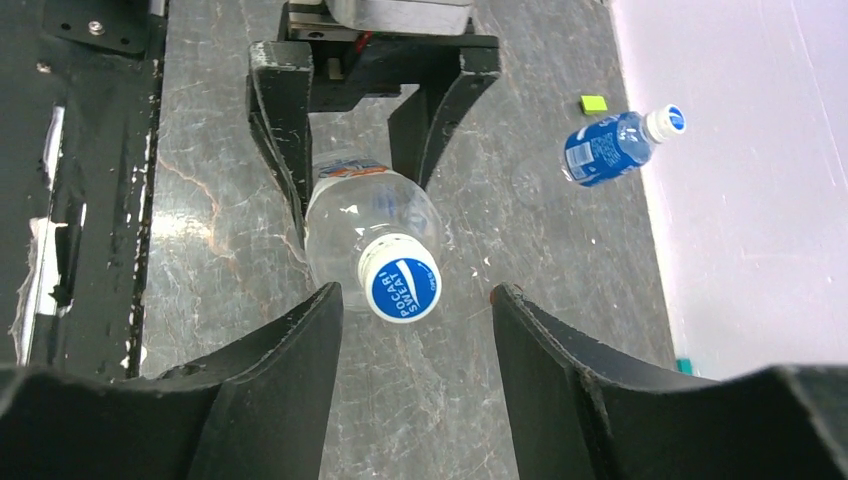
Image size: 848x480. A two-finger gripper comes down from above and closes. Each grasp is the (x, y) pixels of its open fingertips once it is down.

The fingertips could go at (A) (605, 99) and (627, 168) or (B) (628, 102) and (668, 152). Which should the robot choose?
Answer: B

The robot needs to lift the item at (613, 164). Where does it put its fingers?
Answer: [[634, 108], [657, 158]]

